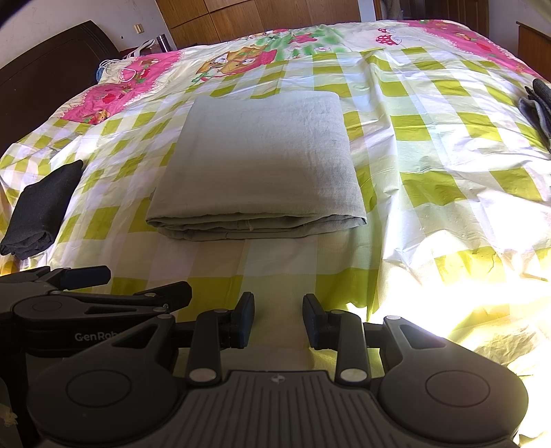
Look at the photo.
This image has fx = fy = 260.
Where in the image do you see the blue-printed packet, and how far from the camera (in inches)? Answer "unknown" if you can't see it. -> unknown
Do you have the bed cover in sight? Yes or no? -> Yes.
